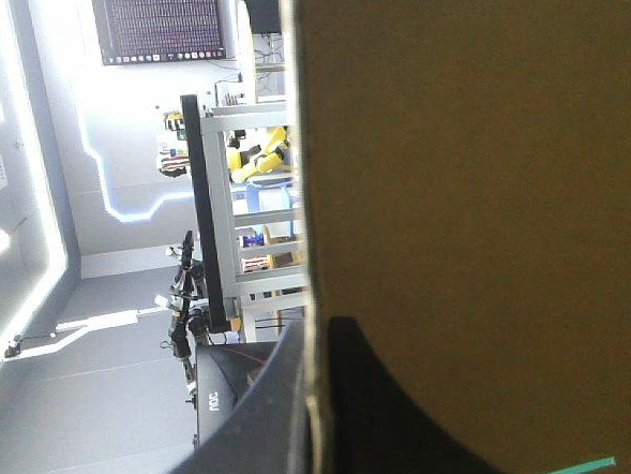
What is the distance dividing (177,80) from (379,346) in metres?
5.334

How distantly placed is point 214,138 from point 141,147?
3607mm

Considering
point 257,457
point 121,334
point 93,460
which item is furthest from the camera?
point 121,334

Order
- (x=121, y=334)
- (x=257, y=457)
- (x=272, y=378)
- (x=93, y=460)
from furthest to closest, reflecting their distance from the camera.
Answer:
1. (x=121, y=334)
2. (x=93, y=460)
3. (x=272, y=378)
4. (x=257, y=457)

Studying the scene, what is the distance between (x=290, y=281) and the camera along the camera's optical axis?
7.845 feet

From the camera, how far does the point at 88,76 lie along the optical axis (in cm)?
481.8

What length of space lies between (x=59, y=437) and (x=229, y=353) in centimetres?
212.3

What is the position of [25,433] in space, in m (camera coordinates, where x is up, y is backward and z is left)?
(-1.287, -3.563, 1.899)

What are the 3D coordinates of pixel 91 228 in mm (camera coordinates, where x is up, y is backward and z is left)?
(81, -5206, 2180)

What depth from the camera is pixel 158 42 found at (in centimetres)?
500.0

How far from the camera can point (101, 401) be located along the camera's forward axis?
379.1cm

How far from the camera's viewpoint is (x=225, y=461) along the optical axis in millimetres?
68

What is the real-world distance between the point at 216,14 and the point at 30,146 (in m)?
2.104

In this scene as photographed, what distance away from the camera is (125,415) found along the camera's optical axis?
3681 mm

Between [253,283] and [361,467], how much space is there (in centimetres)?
224.1

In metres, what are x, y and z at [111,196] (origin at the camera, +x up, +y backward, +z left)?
(0.393, -5.171, 1.976)

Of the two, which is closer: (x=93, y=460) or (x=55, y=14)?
(x=93, y=460)

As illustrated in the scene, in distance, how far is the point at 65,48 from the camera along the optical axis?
15.410ft

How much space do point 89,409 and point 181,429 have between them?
691mm

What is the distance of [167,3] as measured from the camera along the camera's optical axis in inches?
193.51

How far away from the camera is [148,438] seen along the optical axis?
11.573ft

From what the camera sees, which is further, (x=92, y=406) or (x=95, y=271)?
(x=95, y=271)

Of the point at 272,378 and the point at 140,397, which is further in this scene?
the point at 140,397
